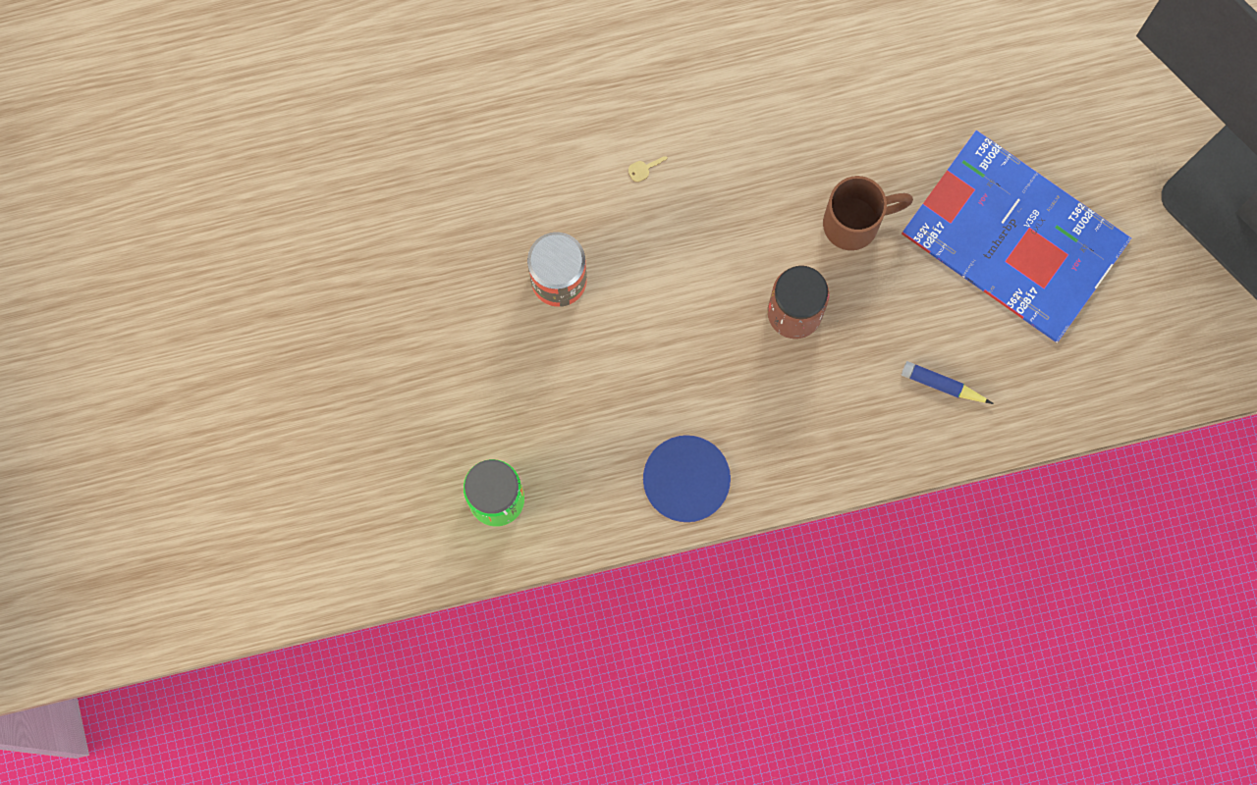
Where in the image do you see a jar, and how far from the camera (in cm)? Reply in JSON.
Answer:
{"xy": [494, 493], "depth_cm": 318.3}

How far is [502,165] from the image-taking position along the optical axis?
3.37m

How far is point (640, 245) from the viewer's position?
3.36 m

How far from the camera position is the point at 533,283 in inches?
128.79

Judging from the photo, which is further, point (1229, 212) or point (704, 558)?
point (704, 558)

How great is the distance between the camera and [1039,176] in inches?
132.31

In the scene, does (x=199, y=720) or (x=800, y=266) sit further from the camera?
(x=199, y=720)

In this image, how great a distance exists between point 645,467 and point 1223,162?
2.539 ft

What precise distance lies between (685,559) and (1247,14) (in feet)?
4.96

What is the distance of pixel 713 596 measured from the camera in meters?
4.19

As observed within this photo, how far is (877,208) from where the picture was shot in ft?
10.92

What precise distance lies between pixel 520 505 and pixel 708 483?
22.3cm

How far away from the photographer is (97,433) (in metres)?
3.33

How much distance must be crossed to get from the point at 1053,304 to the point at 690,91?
1.633 ft

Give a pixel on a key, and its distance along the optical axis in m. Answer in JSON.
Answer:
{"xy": [642, 169], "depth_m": 3.369}

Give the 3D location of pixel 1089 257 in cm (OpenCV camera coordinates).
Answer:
(54.3, -15.9, 334.6)

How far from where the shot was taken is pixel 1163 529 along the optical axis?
4.20 m

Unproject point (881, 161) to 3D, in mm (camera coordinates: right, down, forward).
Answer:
(300, -275, 3374)

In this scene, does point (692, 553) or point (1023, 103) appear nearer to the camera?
point (1023, 103)
